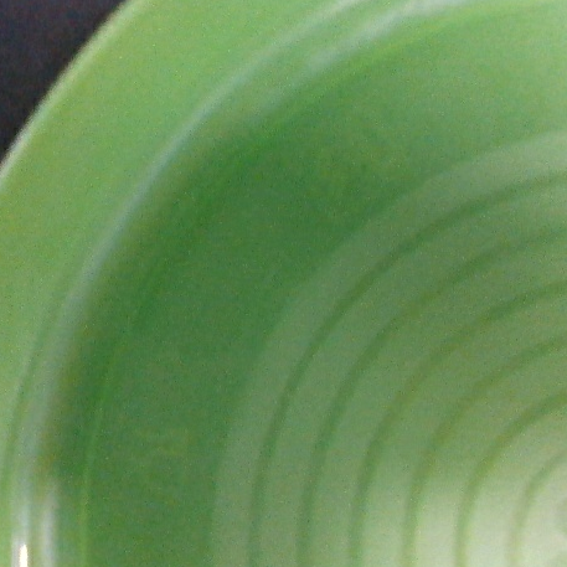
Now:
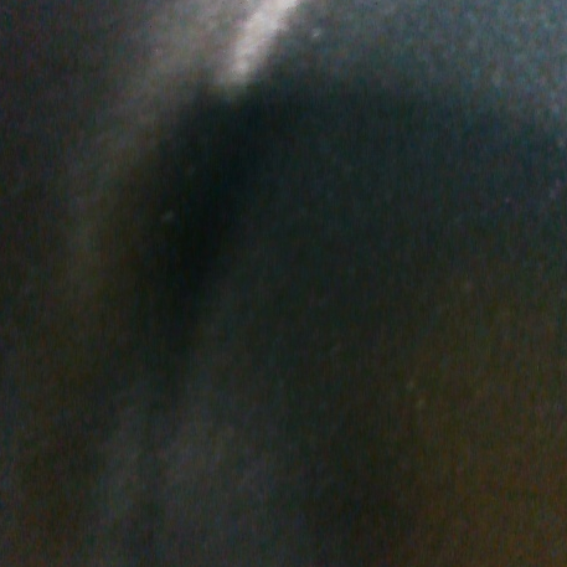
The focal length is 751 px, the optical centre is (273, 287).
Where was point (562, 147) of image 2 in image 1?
out of view
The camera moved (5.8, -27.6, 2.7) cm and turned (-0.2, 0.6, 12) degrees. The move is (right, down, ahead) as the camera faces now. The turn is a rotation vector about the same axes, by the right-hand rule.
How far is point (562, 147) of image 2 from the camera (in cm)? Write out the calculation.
Match in image 1: out of view, so can't triangulate
Depth ≈ 7.6 cm
